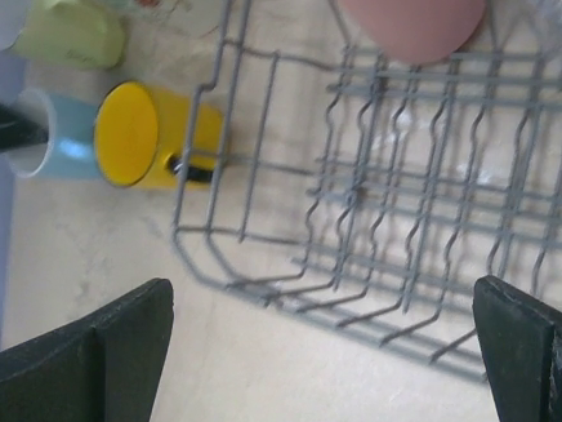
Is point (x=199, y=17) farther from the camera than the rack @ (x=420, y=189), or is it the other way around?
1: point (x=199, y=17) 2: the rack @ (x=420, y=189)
1
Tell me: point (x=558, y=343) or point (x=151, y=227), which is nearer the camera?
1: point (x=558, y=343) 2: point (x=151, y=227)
1
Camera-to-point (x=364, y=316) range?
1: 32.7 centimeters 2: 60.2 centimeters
1
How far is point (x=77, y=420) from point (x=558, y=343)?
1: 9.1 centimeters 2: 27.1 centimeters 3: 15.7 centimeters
1
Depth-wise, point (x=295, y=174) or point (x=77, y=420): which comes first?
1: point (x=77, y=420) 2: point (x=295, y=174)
1
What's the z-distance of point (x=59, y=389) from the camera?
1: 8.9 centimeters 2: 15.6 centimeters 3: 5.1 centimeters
1
